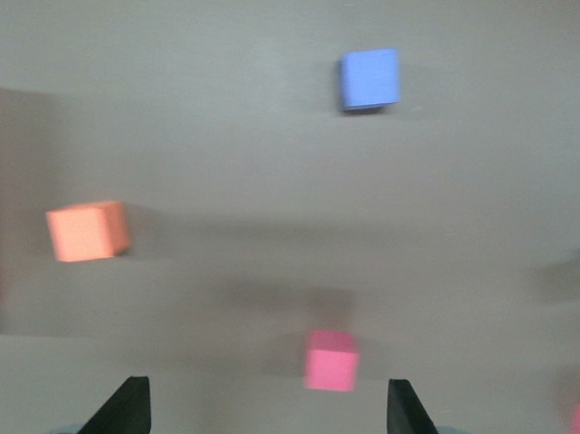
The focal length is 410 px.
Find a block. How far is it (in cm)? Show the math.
Location: (87, 231)
Edge pixels: (84, 204), (93, 259)
Size in the image = √((93 − 84)² + (259 − 204)²) = 56 px
Physical size ≈ 6.8 cm
Depth = focal length × physical size ÷ size in the image = 410 × 6.8 ÷ 56 = 49.8 cm
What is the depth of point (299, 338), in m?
0.595
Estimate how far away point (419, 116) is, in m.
0.524
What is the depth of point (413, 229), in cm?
56.1
